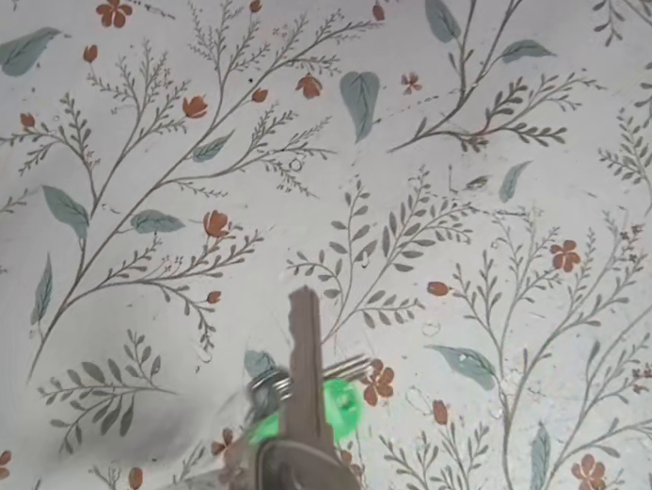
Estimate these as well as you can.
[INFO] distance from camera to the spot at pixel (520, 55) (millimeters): 328
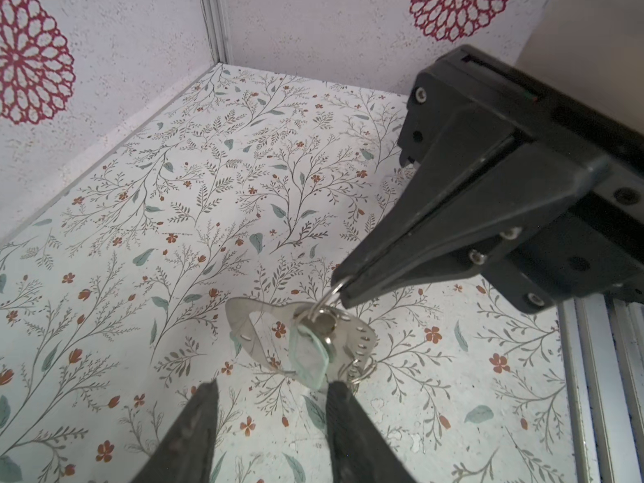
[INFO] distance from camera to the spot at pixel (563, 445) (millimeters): 288
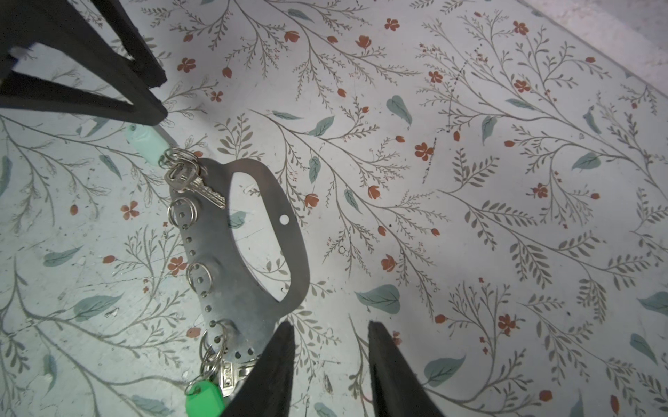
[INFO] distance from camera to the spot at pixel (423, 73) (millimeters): 235
